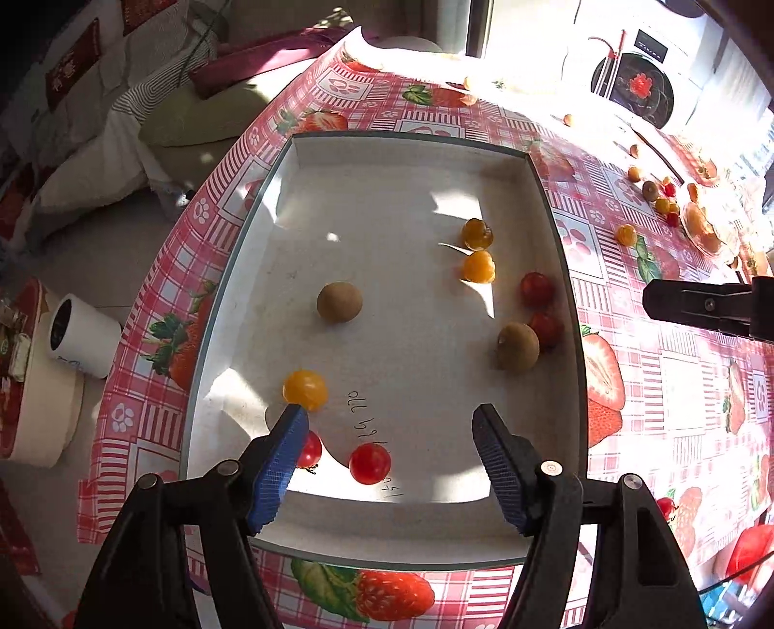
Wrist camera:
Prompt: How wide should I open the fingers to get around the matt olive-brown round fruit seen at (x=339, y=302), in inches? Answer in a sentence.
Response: Measured across, the matt olive-brown round fruit seen at (x=339, y=302) comes to 1.0 in.

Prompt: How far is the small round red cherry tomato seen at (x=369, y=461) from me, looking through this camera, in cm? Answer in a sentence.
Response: The distance between the lens and the small round red cherry tomato seen at (x=369, y=461) is 13.8 cm.

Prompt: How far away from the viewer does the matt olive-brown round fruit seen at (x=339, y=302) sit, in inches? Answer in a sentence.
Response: The distance between the lens and the matt olive-brown round fruit seen at (x=339, y=302) is 6.4 in.

